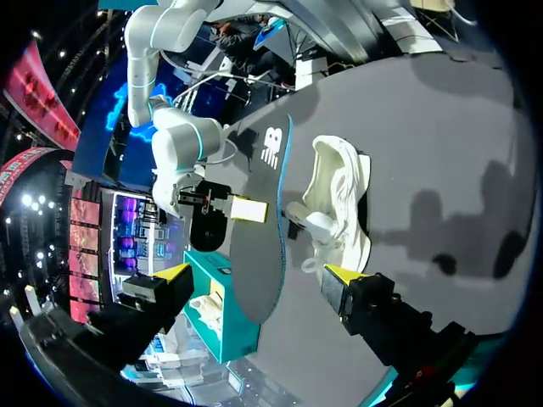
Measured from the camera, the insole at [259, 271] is 187 mm away.
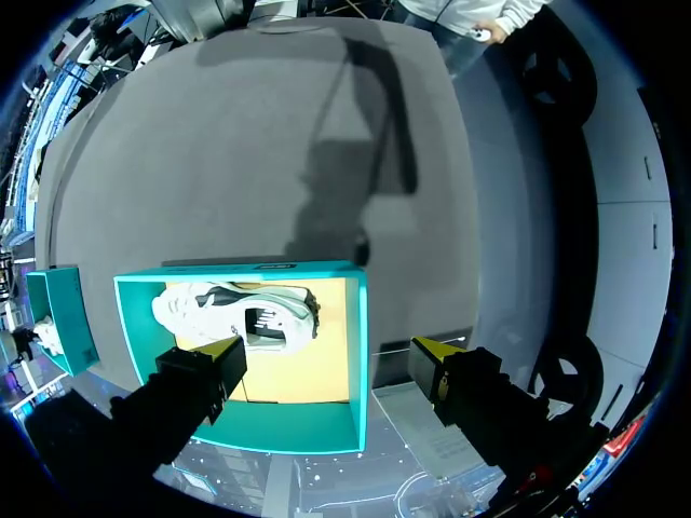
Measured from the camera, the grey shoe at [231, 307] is 281 mm away.
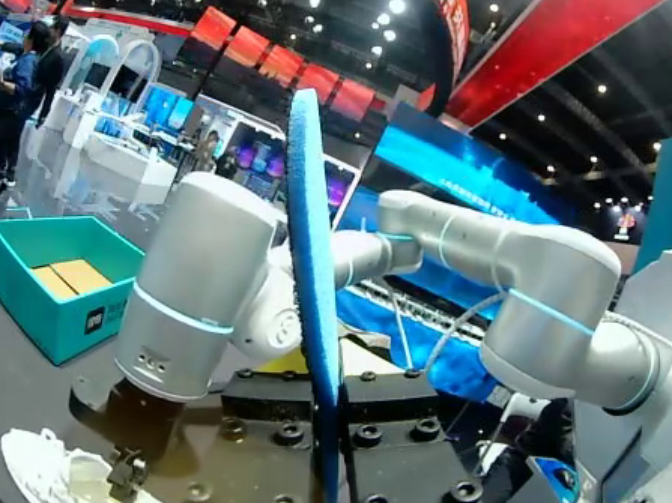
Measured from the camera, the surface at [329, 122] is 6313 mm away.
